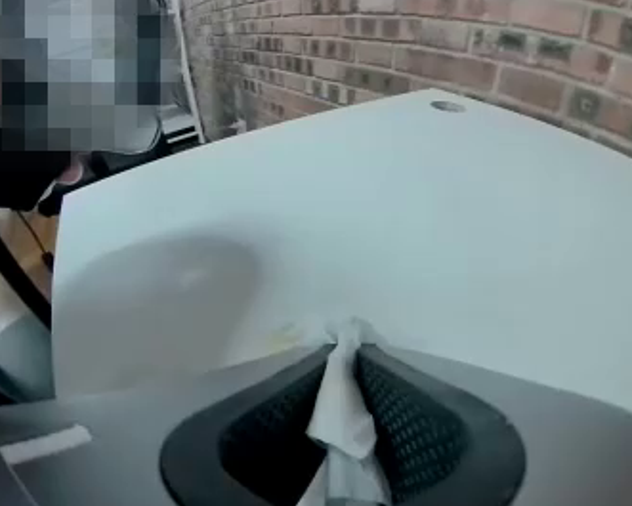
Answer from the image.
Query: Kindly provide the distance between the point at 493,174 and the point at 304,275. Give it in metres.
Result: 0.205
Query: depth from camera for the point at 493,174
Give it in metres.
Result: 0.234
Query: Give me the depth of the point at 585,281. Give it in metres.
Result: 0.140
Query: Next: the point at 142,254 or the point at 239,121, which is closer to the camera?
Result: point at 142,254
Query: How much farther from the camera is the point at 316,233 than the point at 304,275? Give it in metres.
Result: 0.025
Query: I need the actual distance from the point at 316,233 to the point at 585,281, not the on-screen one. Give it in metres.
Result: 0.181
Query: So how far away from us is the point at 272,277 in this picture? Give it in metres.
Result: 0.168
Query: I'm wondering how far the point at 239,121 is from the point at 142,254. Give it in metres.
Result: 1.432
